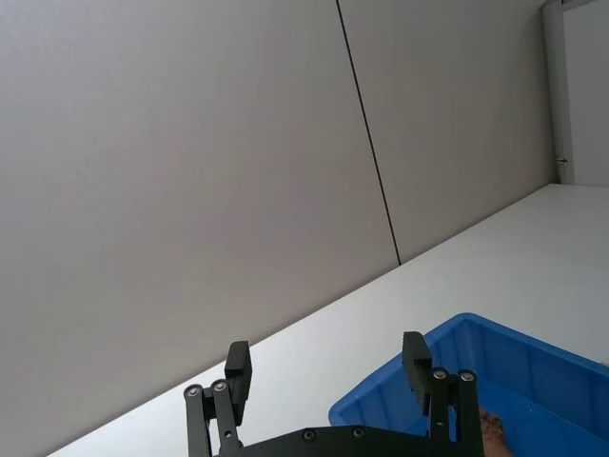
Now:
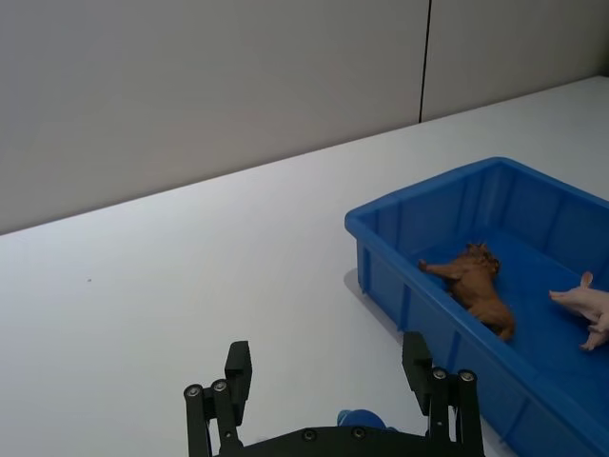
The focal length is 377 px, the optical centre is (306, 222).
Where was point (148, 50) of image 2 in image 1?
[144, 273]
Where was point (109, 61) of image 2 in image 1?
[112, 290]
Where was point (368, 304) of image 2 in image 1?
out of view
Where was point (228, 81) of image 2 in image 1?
[217, 278]
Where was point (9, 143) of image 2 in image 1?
[26, 383]
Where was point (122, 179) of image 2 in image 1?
[131, 388]
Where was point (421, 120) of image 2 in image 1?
[400, 261]
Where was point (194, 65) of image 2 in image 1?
[185, 273]
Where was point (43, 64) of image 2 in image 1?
[56, 308]
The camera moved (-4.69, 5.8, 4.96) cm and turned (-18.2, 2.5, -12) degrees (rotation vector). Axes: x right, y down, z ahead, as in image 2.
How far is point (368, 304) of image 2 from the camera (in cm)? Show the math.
Same point in image 1: out of view, so can't triangulate
Depth by eye: about 30.8 cm
